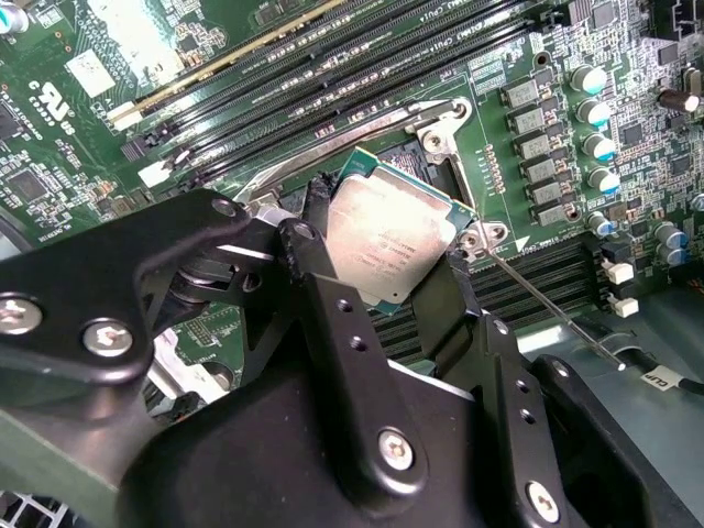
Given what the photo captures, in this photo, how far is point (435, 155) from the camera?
0.167 meters

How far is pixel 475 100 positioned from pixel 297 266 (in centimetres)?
10.3

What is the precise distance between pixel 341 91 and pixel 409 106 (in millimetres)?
25

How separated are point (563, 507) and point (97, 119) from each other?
0.605 feet

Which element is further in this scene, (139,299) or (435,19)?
(435,19)

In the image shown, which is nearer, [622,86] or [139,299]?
[139,299]

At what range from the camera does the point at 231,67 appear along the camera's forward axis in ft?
0.492

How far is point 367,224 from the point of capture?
0.141 metres

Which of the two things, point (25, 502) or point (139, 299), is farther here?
point (25, 502)

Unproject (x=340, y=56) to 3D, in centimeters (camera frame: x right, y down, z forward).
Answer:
(-0.4, -7.1, 15.0)

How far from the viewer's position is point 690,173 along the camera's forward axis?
0.571 feet

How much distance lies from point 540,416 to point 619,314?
0.419 feet

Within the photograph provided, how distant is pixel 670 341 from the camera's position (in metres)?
0.185

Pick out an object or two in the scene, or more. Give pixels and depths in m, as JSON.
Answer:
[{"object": "cpu", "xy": [387, 233], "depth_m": 0.142}]

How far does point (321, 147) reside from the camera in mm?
166

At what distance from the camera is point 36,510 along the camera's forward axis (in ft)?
0.703

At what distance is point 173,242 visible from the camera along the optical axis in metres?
0.087

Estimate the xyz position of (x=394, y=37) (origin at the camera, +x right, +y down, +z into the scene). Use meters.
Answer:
(0.015, -0.076, 0.147)
